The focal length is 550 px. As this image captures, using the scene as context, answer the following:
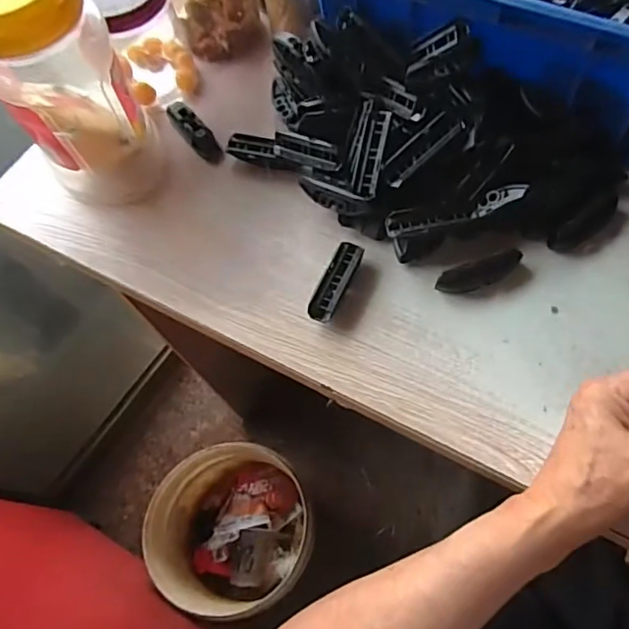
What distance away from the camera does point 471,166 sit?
0.42 metres

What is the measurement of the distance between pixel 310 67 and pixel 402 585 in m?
0.41

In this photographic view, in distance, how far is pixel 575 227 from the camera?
0.43m

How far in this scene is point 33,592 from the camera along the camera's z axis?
24.44 inches

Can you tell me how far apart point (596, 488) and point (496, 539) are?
0.212ft

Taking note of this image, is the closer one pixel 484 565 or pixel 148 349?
pixel 484 565

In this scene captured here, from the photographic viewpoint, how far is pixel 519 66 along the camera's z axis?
1.429 feet

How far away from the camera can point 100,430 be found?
3.794ft

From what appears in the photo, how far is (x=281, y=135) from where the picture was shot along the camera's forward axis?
1.601ft

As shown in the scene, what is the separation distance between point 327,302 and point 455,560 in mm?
208

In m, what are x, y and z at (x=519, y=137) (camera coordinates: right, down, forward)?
(0.178, -0.150, 0.455)

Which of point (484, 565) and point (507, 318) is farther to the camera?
point (507, 318)

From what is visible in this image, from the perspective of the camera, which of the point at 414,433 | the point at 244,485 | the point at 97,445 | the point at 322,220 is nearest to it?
the point at 414,433

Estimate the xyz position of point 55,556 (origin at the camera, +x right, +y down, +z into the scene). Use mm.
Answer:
(-316, 304, 721)

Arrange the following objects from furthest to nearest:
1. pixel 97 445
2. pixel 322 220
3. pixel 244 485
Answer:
pixel 97 445 > pixel 244 485 > pixel 322 220

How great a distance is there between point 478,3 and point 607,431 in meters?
0.32

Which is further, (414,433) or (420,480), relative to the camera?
(420,480)

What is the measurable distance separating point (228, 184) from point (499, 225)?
24.6 cm

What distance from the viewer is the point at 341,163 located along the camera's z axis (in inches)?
18.04

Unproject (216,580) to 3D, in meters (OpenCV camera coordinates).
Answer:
(-0.170, 0.493, 1.025)

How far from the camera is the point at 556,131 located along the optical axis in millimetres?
434

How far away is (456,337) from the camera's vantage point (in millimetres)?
420

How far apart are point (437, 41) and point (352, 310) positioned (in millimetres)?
232
